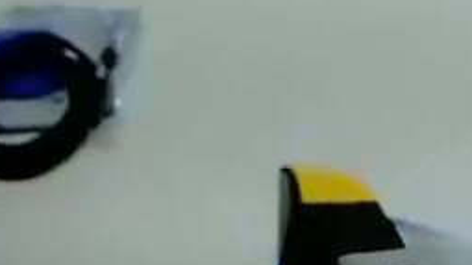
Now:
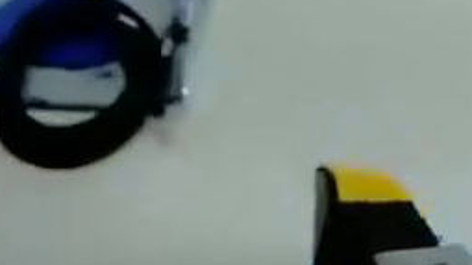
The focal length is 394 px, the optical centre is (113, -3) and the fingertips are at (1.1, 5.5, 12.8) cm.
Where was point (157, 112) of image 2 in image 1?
[95, 124]
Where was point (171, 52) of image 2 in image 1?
[105, 75]
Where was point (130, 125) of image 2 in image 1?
[75, 138]
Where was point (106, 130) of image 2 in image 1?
[54, 144]
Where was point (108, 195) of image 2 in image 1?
[59, 201]
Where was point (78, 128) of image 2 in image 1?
[32, 144]
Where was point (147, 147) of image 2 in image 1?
[92, 154]
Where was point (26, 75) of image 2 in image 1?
out of view
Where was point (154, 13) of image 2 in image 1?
[90, 45]
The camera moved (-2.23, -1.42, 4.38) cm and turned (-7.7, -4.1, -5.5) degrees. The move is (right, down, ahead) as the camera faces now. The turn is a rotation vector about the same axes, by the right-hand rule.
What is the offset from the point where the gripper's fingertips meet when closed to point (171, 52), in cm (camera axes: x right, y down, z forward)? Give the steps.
Same point in image 1: (105, 75)
Lens distortion: small
Corrected for the turn = (105, 75) rotated by (7.7, 4.1, 5.5) degrees = (128, 21)
Shift in x = 128 - 171 = -43 px
Pixels from centre = 128 - 113 = 15 px
Depth = (focal length · move right - pixels from centre · move ahead) / shift = (394 · (-2.23) - 15 · 4.38) / (-43) = (-878.62 - 65.7) / (-43) = -944.32 / (-43) = 22.0 cm
Right of the camera = (x - centre x) · depth / focal length = (171 - 113) · 22.0 / 394 = 3.2 cm
Down from the camera = (y - centre y) · depth / focal length = (52 - (-3)) · 22.0 / 394 = 3.1 cm
From the fingertips = (right, down, depth) - fingertips = (3.2, 3.1, 22.0) - (1.1, 5.5, 12.8) = (2.1, -2.4, 9.2) cm
Would closing now pinch that exact spot? no
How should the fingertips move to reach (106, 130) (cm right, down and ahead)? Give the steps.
Same point in image 1: (54, 144)
Lens distortion: small
Corrected for the turn = (54, 144) rotated by (7.7, 4.1, 5.5) degrees = (74, 81)
Shift in y = 81 - 130 = -49 px
Pixels from centre = 81 - (-3) = 84 px
Depth = (focal length · move down - pixels from centre · move ahead) / shift = (394 · (-1.42) - 84 · 4.38) / (-49) = (-559.48 - 367.92) / (-49) = -927.4 / (-49) = 18.9 cm
Right of the camera ≈ -0.3 cm
Down from the camera ≈ 6.6 cm
From the fingertips = (right, down, depth) - fingertips = (-0.3, 6.6, 18.9) - (1.1, 5.5, 12.8) = (-1.4, 1.1, 6.1) cm
Would closing now pinch that exact spot? no
